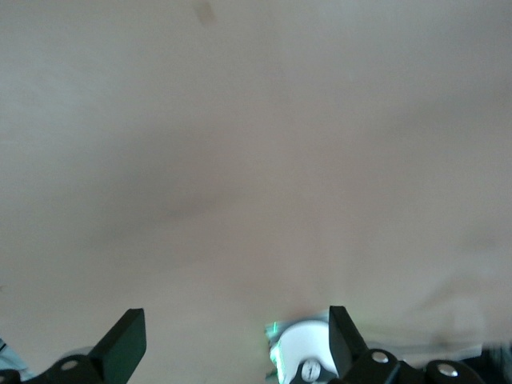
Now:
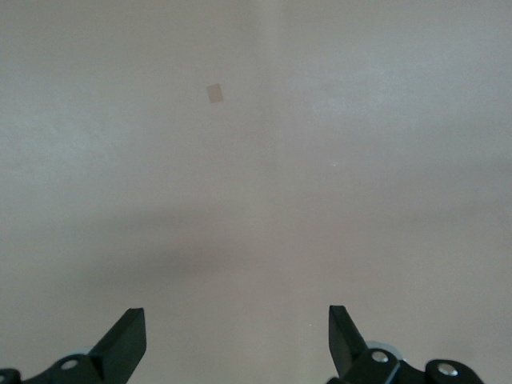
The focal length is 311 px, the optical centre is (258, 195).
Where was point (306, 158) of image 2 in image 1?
[318, 68]
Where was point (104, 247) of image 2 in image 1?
[125, 202]
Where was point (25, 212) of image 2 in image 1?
[36, 182]
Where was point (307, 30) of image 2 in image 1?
out of view
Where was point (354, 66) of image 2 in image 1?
out of view
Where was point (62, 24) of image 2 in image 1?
out of view
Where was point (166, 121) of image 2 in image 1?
[155, 54]
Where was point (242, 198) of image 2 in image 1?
[255, 126]
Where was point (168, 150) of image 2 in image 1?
[165, 88]
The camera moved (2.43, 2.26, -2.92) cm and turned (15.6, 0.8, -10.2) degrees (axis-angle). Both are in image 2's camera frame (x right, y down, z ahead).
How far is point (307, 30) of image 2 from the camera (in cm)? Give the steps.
In image 1: out of view, so can't triangulate
Depth ~ 50.4 cm
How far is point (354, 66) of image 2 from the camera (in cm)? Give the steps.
In image 1: out of view, so can't triangulate
Depth ~ 51.5 cm
